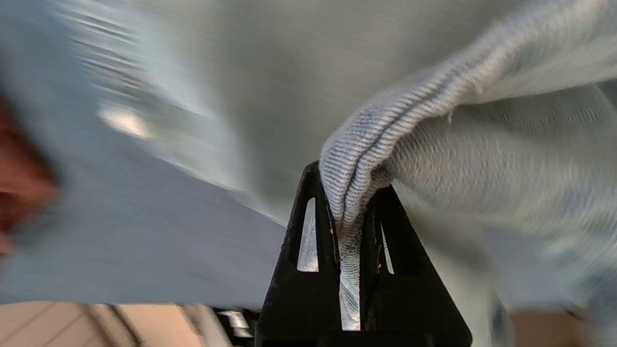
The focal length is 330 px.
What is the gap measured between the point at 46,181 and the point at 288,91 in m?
0.352

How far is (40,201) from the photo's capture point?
1.319 feet

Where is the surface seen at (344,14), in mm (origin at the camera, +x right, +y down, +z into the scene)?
(23, -98, 200)

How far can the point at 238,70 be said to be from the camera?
23.0 cm

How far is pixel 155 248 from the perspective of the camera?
0.403 meters

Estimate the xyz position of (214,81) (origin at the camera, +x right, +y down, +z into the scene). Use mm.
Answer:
(-69, -68, 241)

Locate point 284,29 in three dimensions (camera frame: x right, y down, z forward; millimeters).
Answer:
(-15, -92, 209)

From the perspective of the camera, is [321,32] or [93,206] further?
[93,206]

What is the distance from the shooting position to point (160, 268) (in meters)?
0.418

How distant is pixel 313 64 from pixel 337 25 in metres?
0.029

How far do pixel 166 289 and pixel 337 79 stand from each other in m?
0.373

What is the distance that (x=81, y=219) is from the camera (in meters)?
0.413

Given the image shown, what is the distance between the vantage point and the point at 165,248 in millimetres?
399

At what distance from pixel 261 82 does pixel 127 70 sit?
0.126 metres

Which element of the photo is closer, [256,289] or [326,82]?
[326,82]

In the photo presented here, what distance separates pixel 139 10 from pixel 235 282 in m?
0.294

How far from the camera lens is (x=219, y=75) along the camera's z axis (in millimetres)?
236

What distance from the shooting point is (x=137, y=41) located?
25.0cm

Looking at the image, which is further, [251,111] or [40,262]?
[40,262]

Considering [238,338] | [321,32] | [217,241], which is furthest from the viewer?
[238,338]

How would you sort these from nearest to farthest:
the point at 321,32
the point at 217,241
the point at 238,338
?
the point at 321,32
the point at 217,241
the point at 238,338

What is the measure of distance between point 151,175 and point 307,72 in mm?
231

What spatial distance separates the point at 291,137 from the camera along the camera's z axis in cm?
25.1
